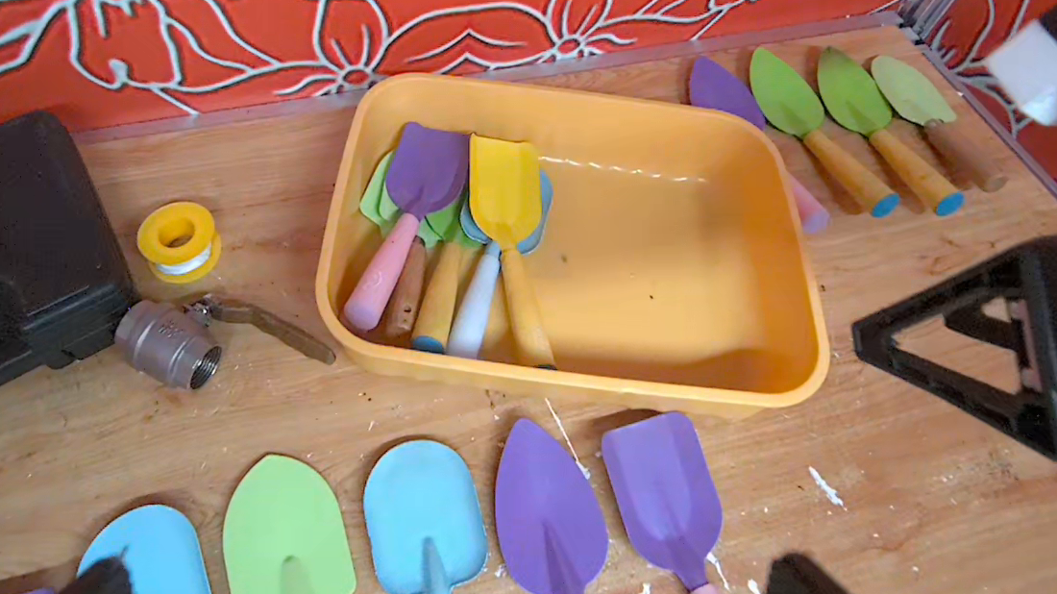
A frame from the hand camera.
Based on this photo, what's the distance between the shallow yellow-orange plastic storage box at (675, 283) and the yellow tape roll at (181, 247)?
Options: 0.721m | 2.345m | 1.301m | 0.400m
0.400m
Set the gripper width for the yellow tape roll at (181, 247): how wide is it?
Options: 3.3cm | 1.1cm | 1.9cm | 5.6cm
5.6cm
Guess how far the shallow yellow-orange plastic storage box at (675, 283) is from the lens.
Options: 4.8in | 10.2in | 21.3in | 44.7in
21.3in
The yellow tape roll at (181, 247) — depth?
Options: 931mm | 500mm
500mm
